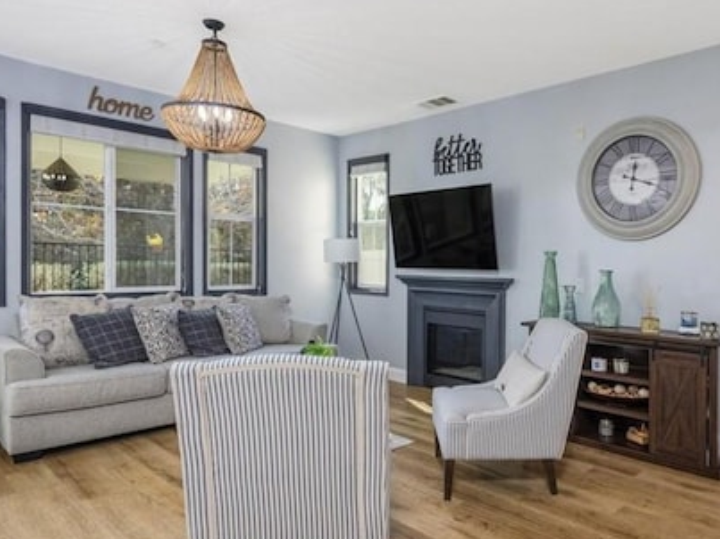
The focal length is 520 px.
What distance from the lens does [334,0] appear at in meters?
2.91

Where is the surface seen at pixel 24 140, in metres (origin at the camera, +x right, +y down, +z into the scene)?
(-2.42, -0.96, 4.26)

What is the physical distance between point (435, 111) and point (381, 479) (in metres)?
3.81

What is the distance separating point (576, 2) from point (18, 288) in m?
4.29

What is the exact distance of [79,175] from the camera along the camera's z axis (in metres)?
4.55

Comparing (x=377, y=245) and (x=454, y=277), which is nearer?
(x=454, y=277)

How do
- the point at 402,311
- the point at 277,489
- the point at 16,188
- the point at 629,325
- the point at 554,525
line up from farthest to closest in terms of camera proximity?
the point at 402,311 → the point at 16,188 → the point at 629,325 → the point at 554,525 → the point at 277,489

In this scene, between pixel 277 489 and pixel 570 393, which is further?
pixel 570 393

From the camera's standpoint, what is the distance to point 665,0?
2.61 meters

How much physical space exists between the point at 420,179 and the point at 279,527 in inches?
148

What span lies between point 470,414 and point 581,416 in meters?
1.37

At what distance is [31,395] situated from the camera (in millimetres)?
3484

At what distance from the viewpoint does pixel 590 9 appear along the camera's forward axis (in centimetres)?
277

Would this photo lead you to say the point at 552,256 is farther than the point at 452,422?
Yes

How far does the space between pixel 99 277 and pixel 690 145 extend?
4.63 metres

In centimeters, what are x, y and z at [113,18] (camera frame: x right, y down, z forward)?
(-143, -149, 333)

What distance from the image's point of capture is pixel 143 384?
3.88 meters

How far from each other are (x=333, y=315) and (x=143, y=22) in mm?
3501

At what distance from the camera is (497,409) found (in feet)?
9.04

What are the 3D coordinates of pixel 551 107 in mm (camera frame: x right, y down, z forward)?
(1559, -1314, 4030)

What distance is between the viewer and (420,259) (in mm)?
4957

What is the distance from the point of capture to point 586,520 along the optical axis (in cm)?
242

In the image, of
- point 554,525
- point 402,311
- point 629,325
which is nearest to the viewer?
point 554,525
